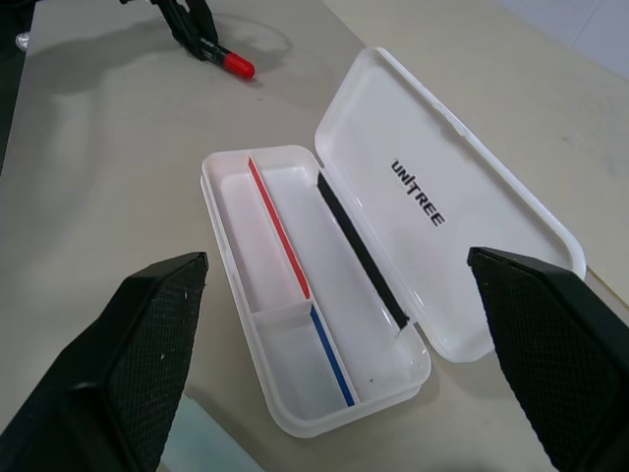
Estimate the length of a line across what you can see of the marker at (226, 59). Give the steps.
Real size ≈ 6.2 cm
Edge pixels: (202, 46), (253, 74)
Size in the image = √((253 - 202)² + (74 - 46)²) = 58 px
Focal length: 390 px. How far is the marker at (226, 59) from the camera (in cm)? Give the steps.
Depth = focal length × real size / size in the image = 390 × 6.2 / 58 = 41.7 cm
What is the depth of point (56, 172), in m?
0.29
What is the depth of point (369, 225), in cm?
26.4
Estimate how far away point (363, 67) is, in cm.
26.2
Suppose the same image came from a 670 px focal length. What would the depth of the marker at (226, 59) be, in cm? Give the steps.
Depth = focal length × real size / size in the image = 670 × 6.2 / 58 = 71.6 cm
